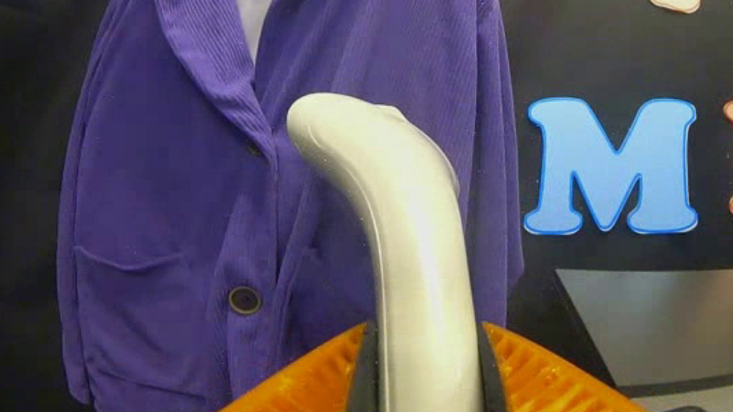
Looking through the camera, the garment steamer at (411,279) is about 132 mm away.
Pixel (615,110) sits 772 mm from the camera.
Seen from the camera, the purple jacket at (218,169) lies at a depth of 303 mm.
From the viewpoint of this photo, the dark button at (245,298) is 288 mm away.
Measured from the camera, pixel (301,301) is 279 mm away.
